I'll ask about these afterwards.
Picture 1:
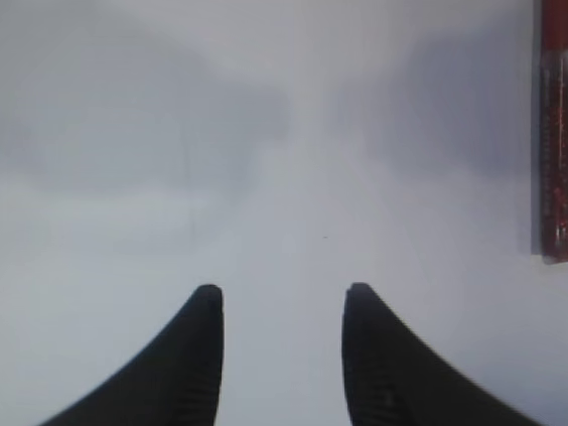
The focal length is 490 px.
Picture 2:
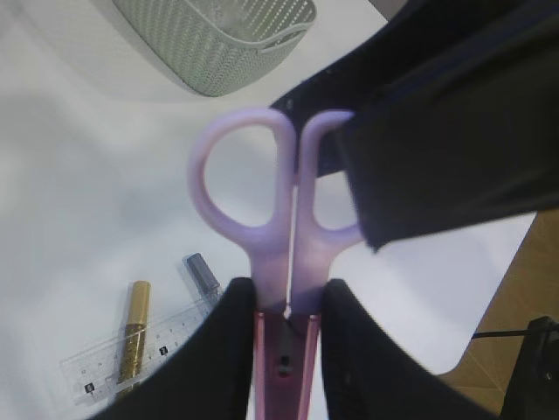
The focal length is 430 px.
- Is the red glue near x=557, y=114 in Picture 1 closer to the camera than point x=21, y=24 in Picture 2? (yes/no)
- yes
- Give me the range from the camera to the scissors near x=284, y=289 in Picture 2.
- ~0.111 m
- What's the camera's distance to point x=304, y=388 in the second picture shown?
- ~0.119 m
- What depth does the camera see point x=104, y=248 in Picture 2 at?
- ~0.325 m
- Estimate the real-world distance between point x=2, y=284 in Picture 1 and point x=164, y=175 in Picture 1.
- ~0.089 m
